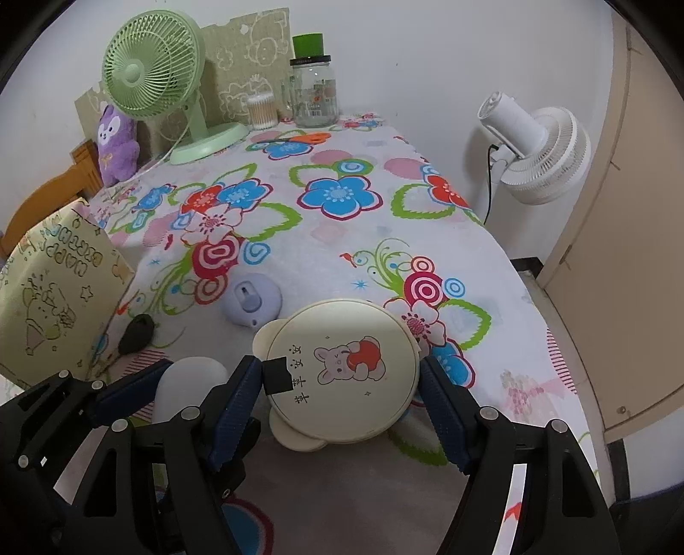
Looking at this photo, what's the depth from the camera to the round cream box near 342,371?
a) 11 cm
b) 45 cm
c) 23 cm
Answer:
a) 11 cm
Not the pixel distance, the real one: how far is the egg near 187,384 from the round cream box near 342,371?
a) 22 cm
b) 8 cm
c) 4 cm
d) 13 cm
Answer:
b) 8 cm
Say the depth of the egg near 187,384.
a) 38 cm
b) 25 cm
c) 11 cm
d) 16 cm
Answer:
c) 11 cm
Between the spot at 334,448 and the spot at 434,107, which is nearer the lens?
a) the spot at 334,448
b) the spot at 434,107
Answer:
a) the spot at 334,448
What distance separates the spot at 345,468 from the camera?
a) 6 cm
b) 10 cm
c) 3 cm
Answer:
b) 10 cm
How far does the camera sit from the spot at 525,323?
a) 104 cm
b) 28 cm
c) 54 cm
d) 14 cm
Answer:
d) 14 cm
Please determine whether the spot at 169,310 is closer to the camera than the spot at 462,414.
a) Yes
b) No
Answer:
b) No
